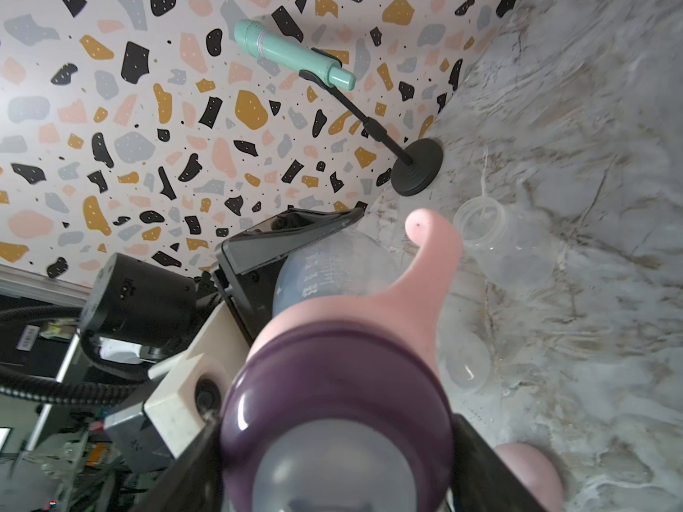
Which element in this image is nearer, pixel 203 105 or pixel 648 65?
pixel 648 65

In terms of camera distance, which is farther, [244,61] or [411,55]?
[411,55]

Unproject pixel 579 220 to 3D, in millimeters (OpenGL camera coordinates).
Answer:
(290, 40, -373)

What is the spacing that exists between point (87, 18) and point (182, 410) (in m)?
0.587

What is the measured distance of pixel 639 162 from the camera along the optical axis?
1.150 feet

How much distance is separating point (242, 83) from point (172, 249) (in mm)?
354

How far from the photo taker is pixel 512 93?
510 millimetres

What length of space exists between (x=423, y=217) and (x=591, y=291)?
32.8 cm

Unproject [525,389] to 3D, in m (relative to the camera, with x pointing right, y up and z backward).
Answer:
(0.214, -0.145, -0.354)

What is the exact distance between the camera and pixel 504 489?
0.218 ft

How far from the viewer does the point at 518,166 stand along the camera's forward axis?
45.9 centimetres

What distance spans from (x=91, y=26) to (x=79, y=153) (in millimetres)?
186

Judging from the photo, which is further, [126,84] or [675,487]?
[126,84]

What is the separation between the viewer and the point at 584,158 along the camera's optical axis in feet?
1.292

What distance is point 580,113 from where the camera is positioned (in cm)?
41.7

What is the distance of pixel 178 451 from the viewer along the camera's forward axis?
0.126 m

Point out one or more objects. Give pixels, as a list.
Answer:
- purple teat ring (332, 388)

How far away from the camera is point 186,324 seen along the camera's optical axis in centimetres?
22.7
